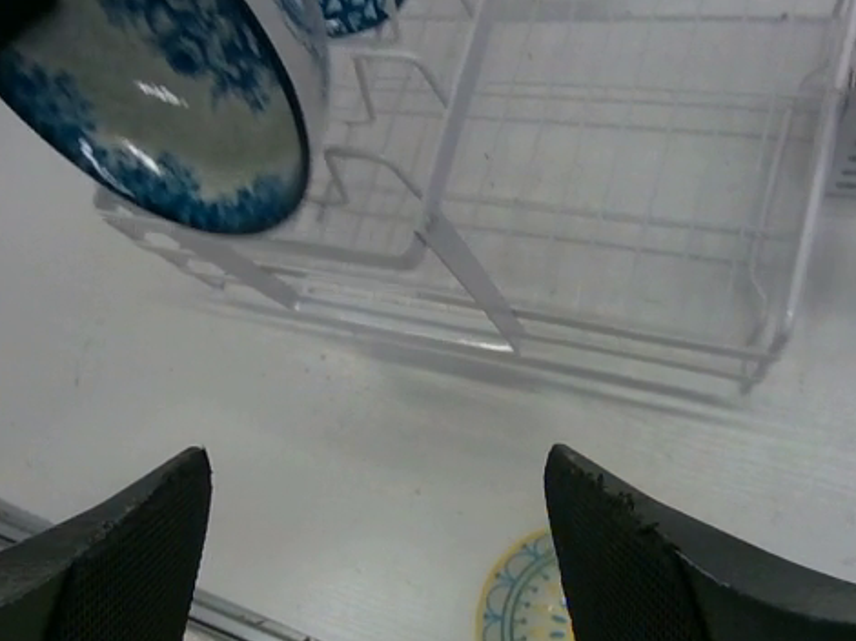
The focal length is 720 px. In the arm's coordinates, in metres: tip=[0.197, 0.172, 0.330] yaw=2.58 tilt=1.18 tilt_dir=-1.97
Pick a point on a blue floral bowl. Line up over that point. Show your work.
Blue floral bowl: at (173, 77)
Spot straight below the gripper: (577, 523)
Error right in the picture ≈ -0.074 m
Error up in the picture ≈ 0.122 m
Picture right, in the arm's axes = (cos(yaw), sin(yaw)) = (cos(2.58), sin(2.58)) = (-0.846, 0.533)
Picture up, in the arm's axes = (-sin(yaw), cos(yaw)) = (-0.533, -0.846)
Move = error right · picture right + error up · picture up = -0.074 · (-0.846, 0.533) + 0.122 · (-0.533, -0.846) = (-0.002, -0.143) m
Goal = tip + move = (0.197, 0.172) + (-0.002, -0.143) = (0.195, 0.029) m
Distance to move = √((-0.002)² + (-0.143)²) = 0.143 m
Already lined up (within 0.02 m)? 0.143 ≥ 0.02, so no
